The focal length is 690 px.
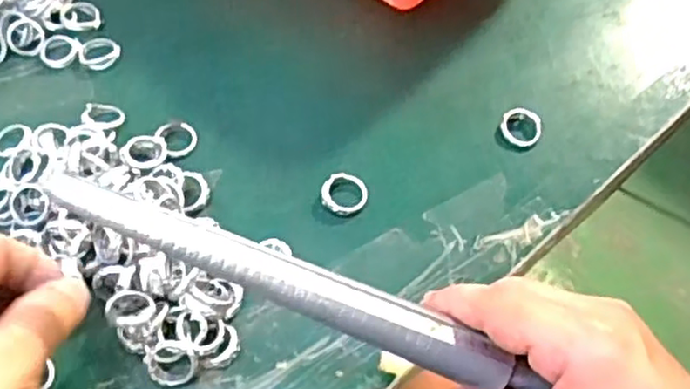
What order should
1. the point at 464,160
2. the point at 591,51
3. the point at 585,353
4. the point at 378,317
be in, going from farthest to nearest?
the point at 591,51
the point at 464,160
the point at 378,317
the point at 585,353

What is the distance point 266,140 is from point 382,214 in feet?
0.258

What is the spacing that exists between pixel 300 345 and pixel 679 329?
3.077 feet

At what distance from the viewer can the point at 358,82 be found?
1.291 ft

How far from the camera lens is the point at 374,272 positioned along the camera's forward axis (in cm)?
32.9

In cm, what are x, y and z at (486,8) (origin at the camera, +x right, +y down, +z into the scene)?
(8.6, -11.3, 42.1)

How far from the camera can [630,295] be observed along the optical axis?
108.8 centimetres

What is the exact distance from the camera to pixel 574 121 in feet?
1.226

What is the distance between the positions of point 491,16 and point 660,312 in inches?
32.58

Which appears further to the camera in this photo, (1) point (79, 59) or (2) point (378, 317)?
(1) point (79, 59)

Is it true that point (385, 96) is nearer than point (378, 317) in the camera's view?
No

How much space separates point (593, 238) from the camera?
3.661 feet

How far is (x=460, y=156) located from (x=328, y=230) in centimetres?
8.0

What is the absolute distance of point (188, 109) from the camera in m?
0.386

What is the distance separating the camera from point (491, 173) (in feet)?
1.169

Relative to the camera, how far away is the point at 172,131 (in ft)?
1.226

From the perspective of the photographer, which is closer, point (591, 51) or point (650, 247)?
point (591, 51)

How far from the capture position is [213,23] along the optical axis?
16.77 inches

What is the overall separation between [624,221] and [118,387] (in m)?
0.982

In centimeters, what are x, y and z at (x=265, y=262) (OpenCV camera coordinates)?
(-2.9, 2.5, 25.1)

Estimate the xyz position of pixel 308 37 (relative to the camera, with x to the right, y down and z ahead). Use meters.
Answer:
(-0.022, -0.095, 0.415)

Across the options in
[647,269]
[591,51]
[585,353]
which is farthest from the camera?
[647,269]

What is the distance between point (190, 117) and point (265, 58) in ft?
0.197
